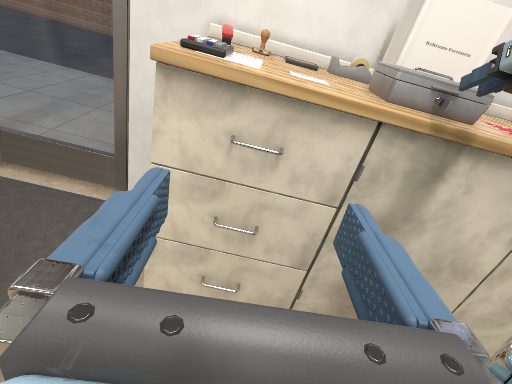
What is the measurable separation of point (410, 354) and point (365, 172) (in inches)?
27.12

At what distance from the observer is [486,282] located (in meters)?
0.864

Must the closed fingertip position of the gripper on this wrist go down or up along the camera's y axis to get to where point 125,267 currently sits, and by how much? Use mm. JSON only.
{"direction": "down", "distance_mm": 18}

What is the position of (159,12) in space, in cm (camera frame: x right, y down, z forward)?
(-36.4, -67.7, 105.7)

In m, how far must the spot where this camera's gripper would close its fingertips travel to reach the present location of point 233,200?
0.614

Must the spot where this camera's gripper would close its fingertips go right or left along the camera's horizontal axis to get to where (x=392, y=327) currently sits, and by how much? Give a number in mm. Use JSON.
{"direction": "right", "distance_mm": 32}

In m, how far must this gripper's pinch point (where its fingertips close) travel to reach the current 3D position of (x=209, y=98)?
0.535

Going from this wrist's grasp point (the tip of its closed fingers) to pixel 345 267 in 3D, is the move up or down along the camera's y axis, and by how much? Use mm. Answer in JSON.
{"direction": "down", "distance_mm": 28}

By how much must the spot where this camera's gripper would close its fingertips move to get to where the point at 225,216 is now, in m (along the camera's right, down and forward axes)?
(-0.087, 0.060, 0.639)

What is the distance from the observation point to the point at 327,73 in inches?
37.68

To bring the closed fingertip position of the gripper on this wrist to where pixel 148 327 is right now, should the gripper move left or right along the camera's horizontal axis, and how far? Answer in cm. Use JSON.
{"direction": "left", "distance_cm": 2.2}

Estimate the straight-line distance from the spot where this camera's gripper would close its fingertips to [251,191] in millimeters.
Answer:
593

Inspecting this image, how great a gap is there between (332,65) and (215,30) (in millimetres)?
450

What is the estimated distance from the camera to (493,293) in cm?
88.6

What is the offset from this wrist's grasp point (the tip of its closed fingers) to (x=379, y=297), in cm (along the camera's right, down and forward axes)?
(4.7, 3.1, -4.7)

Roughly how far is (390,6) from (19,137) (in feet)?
5.903

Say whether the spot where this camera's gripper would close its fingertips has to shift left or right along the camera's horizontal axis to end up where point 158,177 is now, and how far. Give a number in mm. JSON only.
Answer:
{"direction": "left", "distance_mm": 47}

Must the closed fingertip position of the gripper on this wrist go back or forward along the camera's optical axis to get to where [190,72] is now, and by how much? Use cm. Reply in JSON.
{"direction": "forward", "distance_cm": 45.1}

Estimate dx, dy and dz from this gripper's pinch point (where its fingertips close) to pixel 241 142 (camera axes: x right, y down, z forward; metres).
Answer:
(-0.034, -0.123, 0.489)

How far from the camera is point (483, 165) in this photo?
2.213 ft
